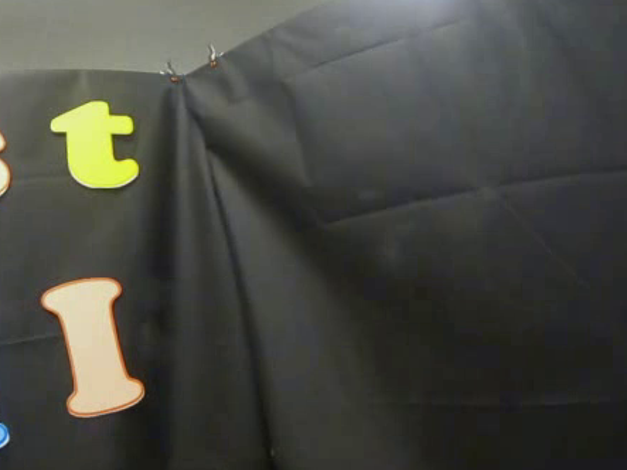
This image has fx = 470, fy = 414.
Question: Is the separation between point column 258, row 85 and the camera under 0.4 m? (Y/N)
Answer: N.

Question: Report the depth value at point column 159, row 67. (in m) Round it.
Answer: 1.17

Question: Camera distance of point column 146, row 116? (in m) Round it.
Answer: 1.04

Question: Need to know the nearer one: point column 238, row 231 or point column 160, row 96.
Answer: point column 238, row 231

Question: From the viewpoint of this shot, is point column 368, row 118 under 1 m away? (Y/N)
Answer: Y.

